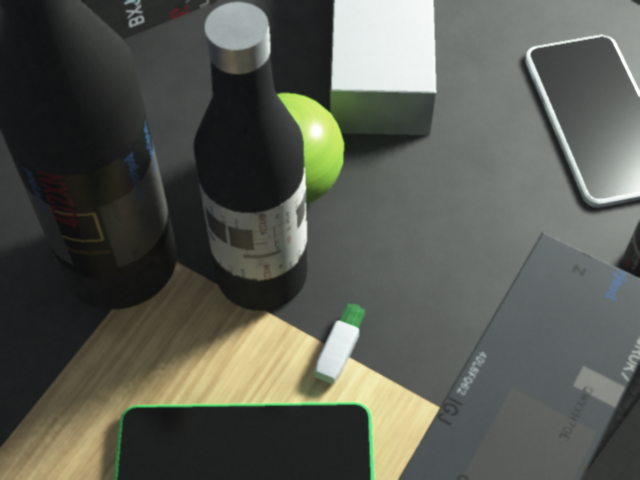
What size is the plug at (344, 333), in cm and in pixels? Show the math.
Physical size ≈ 5.3 cm
Edge pixels: (323, 380), (357, 305)
Size in the image = √((357 - 323)² + (380 - 305)²) = 82 px
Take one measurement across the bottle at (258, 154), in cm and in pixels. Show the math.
Physical size ≈ 5.8 cm
Edge pixels: (196, 165), (303, 147)
Size in the image = √((303 - 196)² + (165 - 147)²) = 109 px
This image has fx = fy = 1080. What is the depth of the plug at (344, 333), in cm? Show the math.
Distance = focal length × physical size / size in the image = 1080 × 5.3 / 82 = 69.8 cm
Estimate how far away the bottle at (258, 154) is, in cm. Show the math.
Distance = focal length × physical size / size in the image = 1080 × 5.8 / 109 = 57.5 cm
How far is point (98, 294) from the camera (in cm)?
67.3
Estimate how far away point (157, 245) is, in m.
0.66
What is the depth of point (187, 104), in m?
0.78
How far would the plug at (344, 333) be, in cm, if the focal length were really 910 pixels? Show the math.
Distance = focal length × physical size / size in the image = 910 × 5.3 / 82 = 58.8 cm
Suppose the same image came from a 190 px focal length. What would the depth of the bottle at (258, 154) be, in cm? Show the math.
Distance = focal length × physical size / size in the image = 190 × 5.8 / 109 = 10.1 cm
